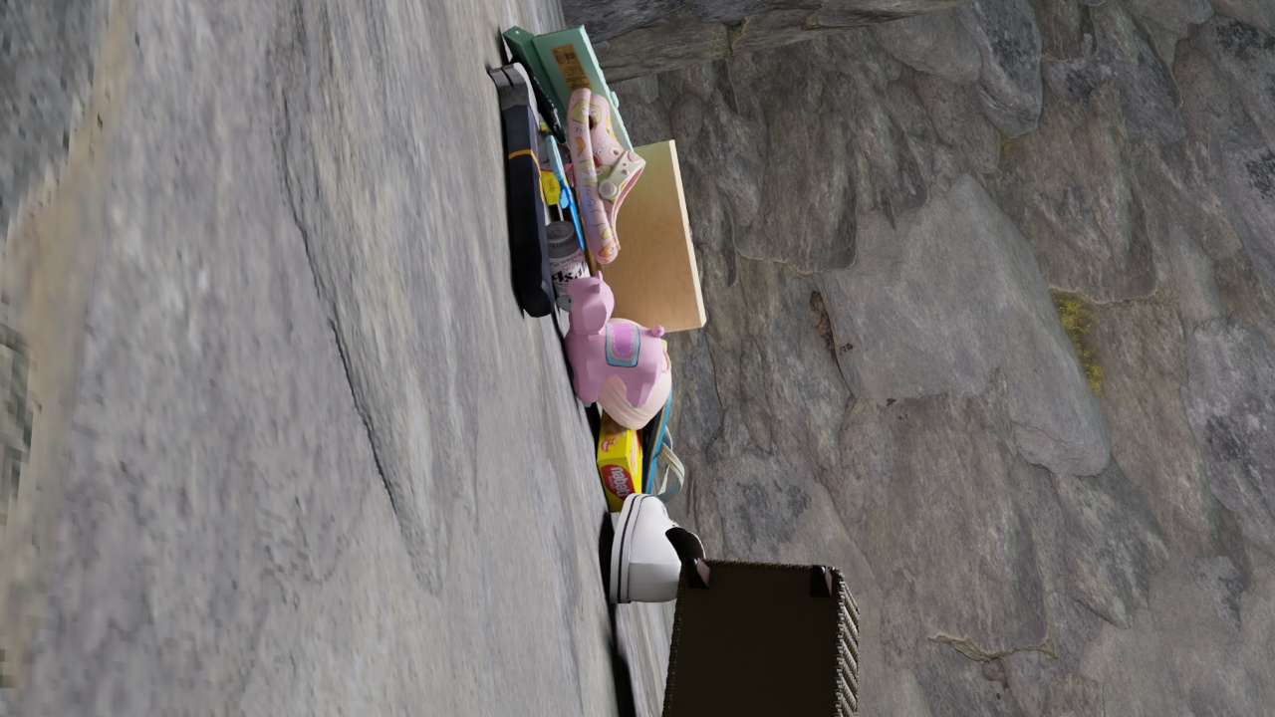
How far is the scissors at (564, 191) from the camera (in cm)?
96.8
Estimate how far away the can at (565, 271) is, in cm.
104.0
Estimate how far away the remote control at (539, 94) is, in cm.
101.7
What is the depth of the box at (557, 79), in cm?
108.3
